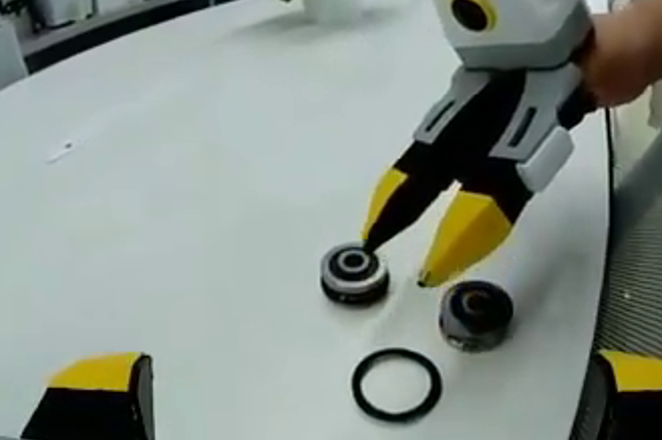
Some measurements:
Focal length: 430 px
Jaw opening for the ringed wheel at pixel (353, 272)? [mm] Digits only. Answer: 40
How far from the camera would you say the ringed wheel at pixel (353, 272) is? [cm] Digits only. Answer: 24.8
